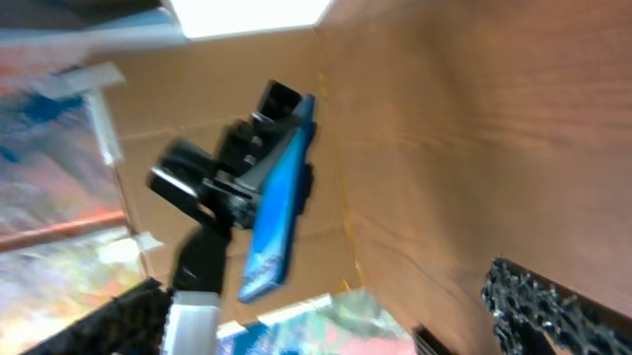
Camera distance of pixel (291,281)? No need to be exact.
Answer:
99 cm
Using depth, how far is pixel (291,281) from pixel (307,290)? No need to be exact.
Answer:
6 cm
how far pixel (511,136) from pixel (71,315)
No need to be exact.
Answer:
110 cm
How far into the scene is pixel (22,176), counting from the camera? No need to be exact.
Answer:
78 cm
